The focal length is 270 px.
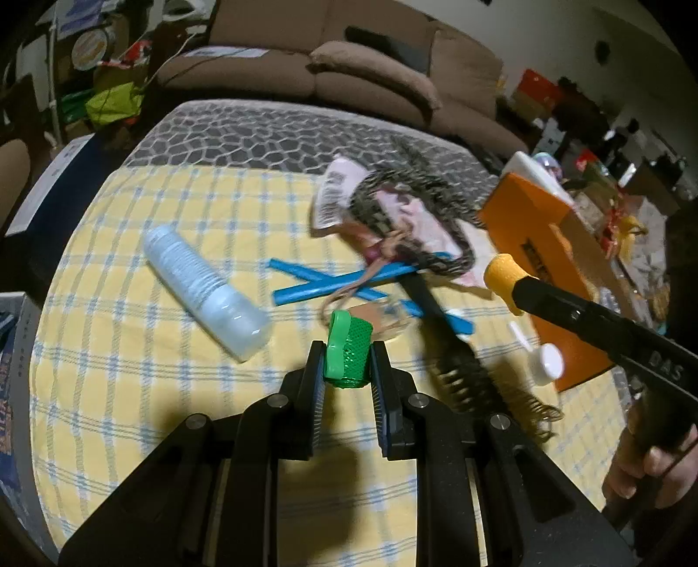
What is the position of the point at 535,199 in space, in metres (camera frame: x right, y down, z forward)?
(0.324, -0.139, 0.365)

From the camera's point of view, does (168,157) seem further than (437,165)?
No

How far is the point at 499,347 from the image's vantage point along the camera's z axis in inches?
9.55

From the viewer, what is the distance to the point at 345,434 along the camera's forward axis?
15.6 cm

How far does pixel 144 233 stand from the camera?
19.4 centimetres

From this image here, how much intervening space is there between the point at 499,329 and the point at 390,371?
0.222 meters

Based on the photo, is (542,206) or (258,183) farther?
(542,206)

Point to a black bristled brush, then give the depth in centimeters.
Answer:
(461, 371), 18.7 centimeters

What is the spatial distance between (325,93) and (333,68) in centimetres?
10.9

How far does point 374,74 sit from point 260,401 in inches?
41.88

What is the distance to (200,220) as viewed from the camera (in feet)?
0.731

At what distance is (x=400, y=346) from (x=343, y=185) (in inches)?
6.34

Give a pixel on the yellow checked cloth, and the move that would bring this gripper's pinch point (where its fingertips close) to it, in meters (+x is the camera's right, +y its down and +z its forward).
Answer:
(174,392), offset (-0.111, 0.037, 0.006)

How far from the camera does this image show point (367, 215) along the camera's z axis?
0.731 feet

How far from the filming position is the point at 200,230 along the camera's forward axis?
0.216 metres

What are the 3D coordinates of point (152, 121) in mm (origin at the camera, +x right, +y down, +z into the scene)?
(-796, -656, 740)

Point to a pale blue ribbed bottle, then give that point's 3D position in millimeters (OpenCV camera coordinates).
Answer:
[200, 287], at (-94, 4, 156)

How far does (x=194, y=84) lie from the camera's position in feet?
2.089

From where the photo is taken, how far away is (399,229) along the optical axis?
0.701ft

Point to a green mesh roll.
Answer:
[349,353]
